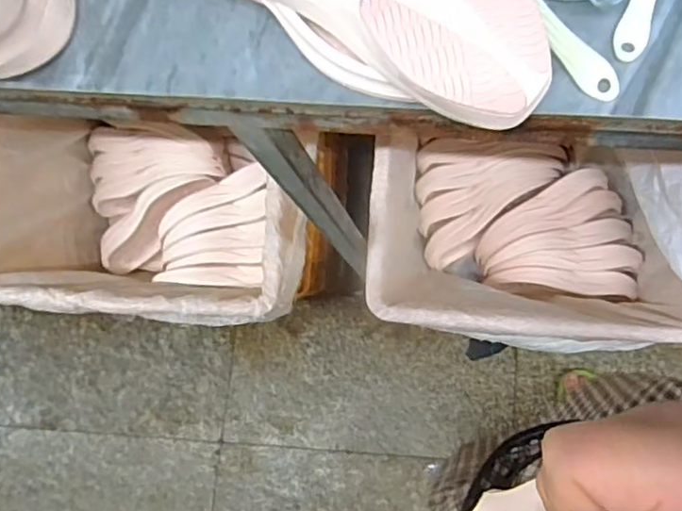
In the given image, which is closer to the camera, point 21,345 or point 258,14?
point 258,14

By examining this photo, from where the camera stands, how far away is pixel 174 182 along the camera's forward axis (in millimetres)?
1177

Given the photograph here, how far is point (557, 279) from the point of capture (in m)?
1.09

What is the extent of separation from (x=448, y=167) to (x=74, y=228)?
67.1cm

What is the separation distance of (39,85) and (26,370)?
1198 mm

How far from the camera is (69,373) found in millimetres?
1509

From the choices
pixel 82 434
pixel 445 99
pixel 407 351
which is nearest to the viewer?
pixel 445 99

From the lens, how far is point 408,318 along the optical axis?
83.1 cm

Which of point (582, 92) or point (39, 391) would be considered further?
point (39, 391)

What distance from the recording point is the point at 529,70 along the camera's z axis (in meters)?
0.36

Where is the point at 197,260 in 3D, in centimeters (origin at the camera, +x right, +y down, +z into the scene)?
(-23.3, 1.2, 113.5)

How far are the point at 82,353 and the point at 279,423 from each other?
1.578ft

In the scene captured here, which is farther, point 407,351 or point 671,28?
point 407,351

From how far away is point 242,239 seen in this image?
111.0 cm

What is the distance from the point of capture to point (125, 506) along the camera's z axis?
1412 millimetres

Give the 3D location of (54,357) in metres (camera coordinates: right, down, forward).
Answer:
(-0.615, 0.233, 1.519)

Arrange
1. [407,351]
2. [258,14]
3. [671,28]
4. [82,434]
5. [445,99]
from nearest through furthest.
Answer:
[445,99] < [671,28] < [258,14] < [407,351] < [82,434]

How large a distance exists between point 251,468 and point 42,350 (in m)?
0.55

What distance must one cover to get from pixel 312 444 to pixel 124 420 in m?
0.42

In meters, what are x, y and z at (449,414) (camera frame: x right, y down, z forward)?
(0.236, 0.337, 1.272)

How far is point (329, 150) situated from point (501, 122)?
0.83 m

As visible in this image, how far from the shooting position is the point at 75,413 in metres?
1.47

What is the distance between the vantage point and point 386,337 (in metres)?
1.34
